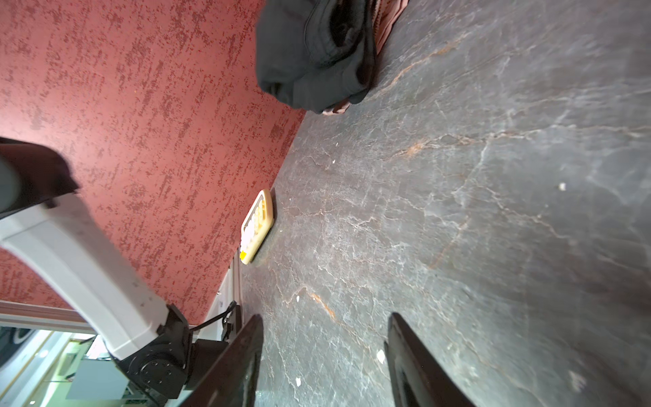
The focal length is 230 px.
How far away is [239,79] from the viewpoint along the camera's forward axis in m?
0.53

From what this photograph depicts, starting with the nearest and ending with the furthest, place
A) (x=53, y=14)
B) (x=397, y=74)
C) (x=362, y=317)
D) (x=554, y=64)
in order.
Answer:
(x=554, y=64) < (x=362, y=317) < (x=397, y=74) < (x=53, y=14)

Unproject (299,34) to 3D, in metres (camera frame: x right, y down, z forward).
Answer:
(-0.029, -0.205, 0.308)

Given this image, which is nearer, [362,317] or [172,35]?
[362,317]

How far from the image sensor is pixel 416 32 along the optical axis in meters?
0.27

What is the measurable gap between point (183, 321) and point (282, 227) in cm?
19.3

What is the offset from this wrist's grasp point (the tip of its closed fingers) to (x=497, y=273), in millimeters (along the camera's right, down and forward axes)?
(98, -11, 31)

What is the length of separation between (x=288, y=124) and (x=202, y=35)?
248 millimetres

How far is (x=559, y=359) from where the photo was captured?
0.10m

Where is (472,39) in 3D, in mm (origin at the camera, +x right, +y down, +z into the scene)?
(131, -128, 197)

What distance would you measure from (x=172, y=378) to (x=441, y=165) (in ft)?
1.27

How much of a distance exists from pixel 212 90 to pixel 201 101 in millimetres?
35

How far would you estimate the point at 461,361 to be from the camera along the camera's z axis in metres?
0.12

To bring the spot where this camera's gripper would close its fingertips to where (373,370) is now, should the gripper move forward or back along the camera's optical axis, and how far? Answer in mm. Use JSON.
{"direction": "forward", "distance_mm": 74}

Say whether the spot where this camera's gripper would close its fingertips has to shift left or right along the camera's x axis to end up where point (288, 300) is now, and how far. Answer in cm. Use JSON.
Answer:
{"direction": "left", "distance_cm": 4.3}

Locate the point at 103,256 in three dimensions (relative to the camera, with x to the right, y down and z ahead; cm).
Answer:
(-25.1, 6.4, 26.4)

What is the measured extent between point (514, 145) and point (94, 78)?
66.1 centimetres

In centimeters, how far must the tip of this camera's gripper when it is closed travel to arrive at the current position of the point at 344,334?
12.9

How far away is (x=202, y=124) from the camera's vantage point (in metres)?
0.53

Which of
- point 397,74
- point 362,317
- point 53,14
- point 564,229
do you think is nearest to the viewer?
point 564,229

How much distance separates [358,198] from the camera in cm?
25.8

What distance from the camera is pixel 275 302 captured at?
0.34 meters

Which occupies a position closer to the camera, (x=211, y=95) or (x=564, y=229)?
(x=564, y=229)

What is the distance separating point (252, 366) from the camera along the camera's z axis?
81 millimetres

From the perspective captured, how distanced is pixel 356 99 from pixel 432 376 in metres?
0.33

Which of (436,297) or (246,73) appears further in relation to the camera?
(246,73)

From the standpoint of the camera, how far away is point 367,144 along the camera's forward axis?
0.920 ft
